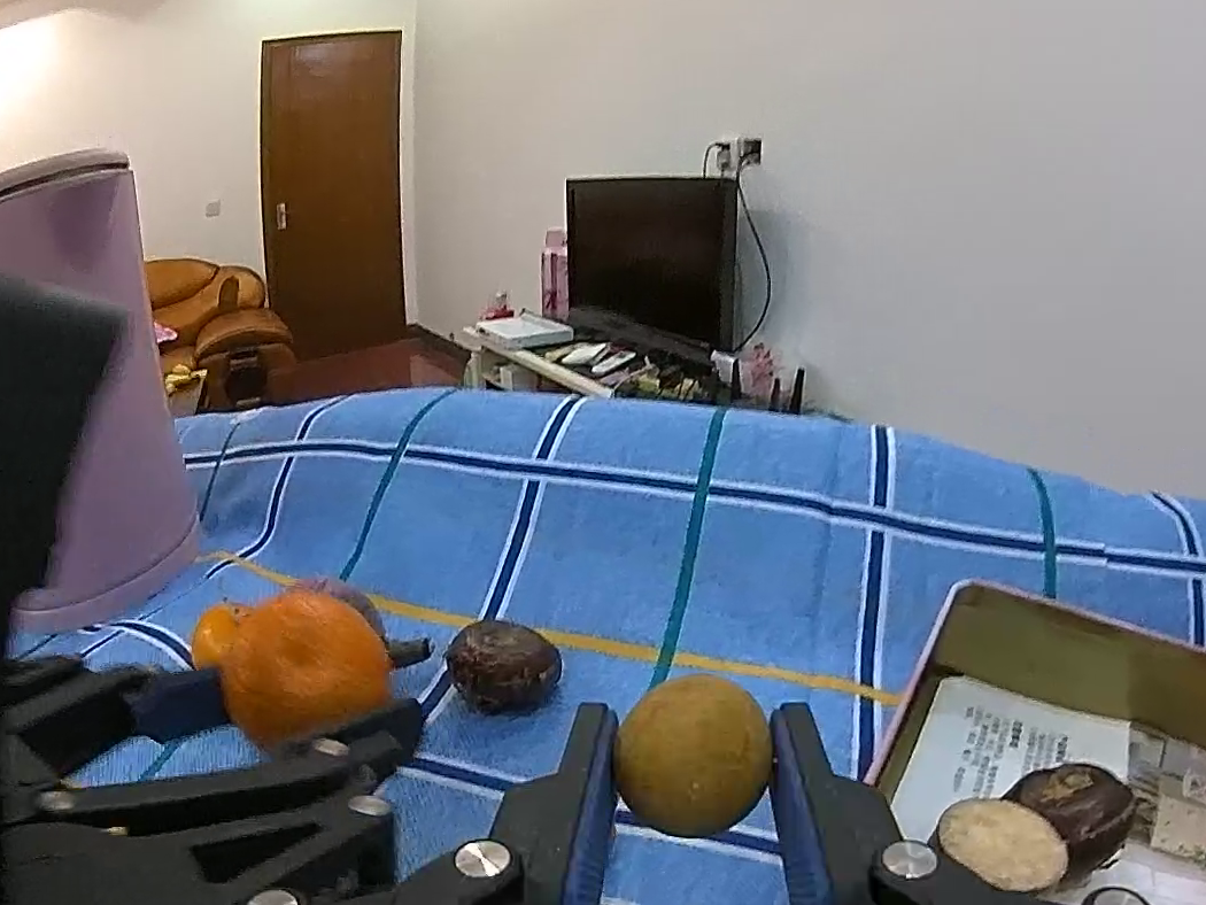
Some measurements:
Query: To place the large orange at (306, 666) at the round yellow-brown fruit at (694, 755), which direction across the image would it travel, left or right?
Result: right
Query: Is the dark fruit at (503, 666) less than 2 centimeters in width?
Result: No.
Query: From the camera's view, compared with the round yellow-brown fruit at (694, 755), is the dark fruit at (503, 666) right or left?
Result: left
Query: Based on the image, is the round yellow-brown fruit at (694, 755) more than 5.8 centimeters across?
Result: No.
